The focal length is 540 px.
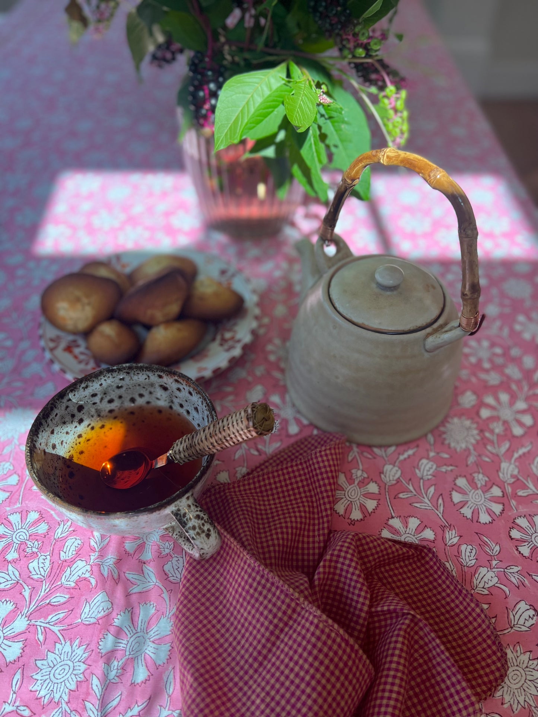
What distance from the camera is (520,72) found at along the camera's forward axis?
220 centimetres

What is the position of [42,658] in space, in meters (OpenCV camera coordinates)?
(-0.18, 0.23, 0.42)

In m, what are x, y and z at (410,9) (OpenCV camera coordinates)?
(0.37, -0.92, 1.42)

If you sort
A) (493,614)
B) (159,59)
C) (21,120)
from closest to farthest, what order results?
1. (493,614)
2. (159,59)
3. (21,120)

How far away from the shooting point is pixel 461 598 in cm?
44

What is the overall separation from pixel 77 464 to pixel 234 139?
0.33 meters

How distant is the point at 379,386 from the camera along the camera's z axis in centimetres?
51

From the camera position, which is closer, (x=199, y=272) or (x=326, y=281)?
(x=326, y=281)

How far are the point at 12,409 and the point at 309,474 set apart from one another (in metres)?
0.34

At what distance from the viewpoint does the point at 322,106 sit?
1.68ft

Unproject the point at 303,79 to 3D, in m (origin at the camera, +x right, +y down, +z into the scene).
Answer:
(0.03, -0.25, 0.47)

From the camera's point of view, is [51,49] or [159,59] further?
[51,49]

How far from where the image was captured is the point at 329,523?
1.59 feet

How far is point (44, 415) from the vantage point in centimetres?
46

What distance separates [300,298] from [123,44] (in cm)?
105

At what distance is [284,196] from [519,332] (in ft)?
1.17

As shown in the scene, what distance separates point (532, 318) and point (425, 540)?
37 centimetres

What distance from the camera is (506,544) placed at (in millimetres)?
496

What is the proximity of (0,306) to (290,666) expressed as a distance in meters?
0.59

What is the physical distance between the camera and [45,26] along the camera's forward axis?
4.36 ft

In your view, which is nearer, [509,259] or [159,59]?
[159,59]

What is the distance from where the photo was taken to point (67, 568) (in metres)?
0.47

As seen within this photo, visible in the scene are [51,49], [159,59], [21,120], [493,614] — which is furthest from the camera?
[51,49]
